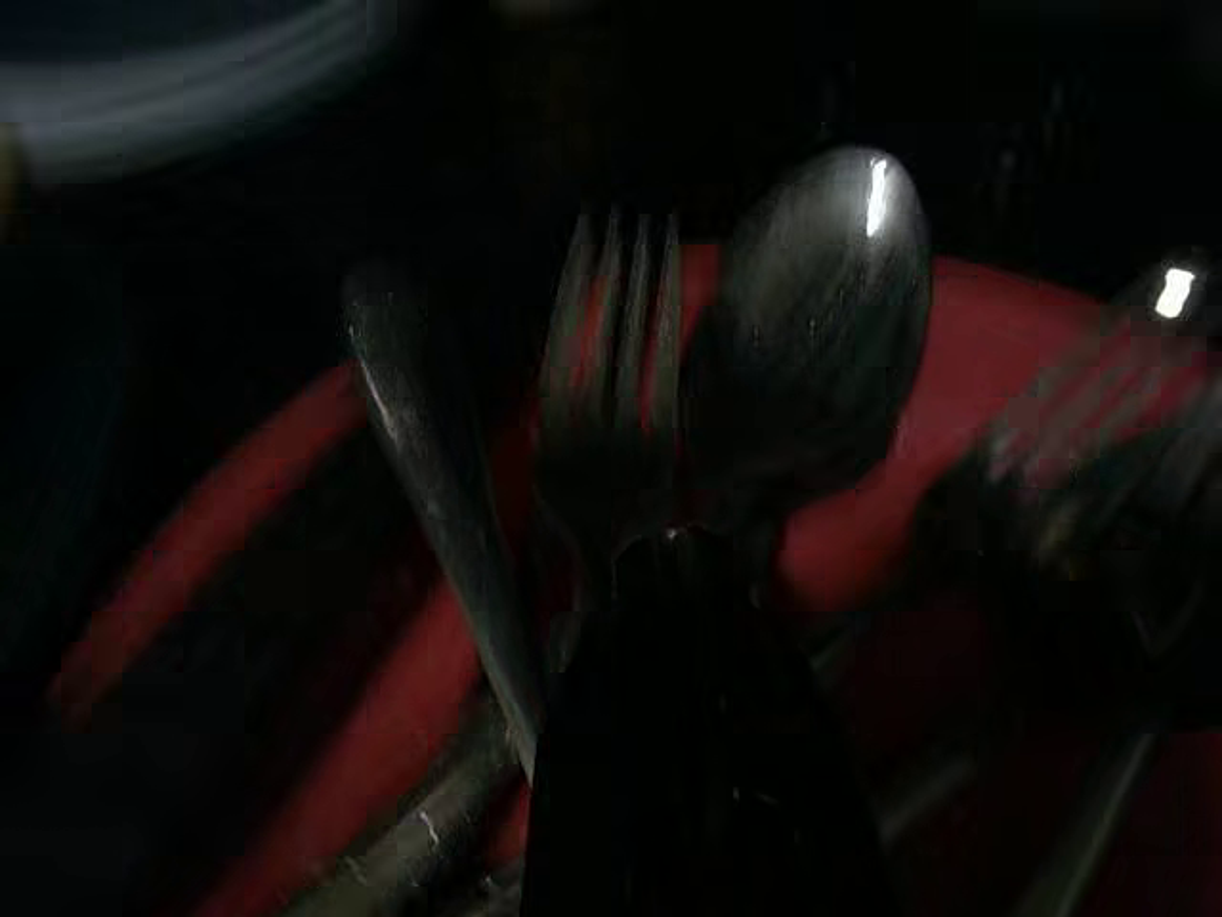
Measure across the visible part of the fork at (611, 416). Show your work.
Actual span ≈ 2.1 cm
Opposite edges: (540, 412), (677, 421)
Span in pixels = √((677 − 540)² + (421 − 412)²) = 137 px
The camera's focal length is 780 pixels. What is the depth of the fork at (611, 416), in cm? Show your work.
Distance from the camera = focal length × actual span / span in pixels = 780 × 2.1 / 137 = 12.0 cm
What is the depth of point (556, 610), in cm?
10.5
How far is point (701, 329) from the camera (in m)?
0.12
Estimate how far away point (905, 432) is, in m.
0.14
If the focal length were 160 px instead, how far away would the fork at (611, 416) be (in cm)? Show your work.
Distance from the camera = focal length × actual span / span in pixels = 160 × 2.1 / 137 = 2.5 cm
